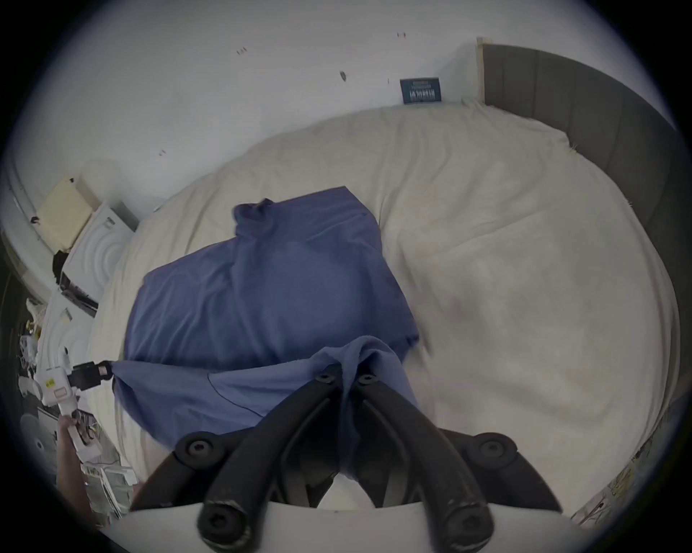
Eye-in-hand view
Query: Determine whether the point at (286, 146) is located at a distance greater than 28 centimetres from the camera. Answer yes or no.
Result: Yes
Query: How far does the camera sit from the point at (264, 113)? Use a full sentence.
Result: Measured from the camera, the point at (264, 113) is 65.3 centimetres away.
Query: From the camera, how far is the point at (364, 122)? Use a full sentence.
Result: From the lens, the point at (364, 122) is about 53.8 centimetres away.
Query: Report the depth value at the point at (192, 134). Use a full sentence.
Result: The estimated depth of the point at (192, 134) from the camera is 64.1 centimetres.
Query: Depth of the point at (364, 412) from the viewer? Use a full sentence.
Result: The range from the camera to the point at (364, 412) is 7.3 centimetres.
